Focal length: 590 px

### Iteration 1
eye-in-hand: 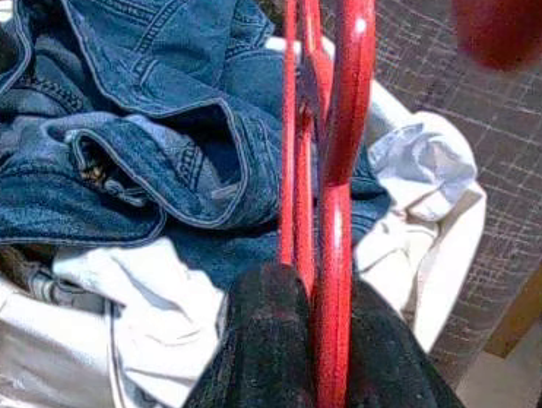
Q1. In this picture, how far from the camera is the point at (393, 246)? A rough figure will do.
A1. 358 mm

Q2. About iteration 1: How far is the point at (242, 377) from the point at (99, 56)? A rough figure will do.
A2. 308 mm

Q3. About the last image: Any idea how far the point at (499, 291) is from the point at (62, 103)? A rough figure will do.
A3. 385 mm


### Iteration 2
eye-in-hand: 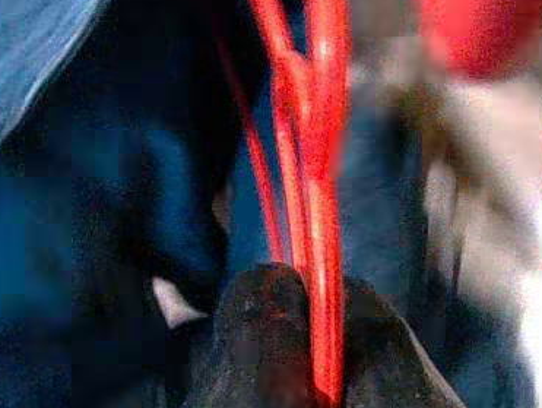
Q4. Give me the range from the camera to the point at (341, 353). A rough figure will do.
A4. 68 mm

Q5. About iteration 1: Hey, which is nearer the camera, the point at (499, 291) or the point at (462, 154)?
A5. the point at (462, 154)

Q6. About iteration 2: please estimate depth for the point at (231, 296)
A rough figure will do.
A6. 77 mm

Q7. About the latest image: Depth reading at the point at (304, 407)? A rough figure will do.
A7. 62 mm

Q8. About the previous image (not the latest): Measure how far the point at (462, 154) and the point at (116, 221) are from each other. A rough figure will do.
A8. 210 mm

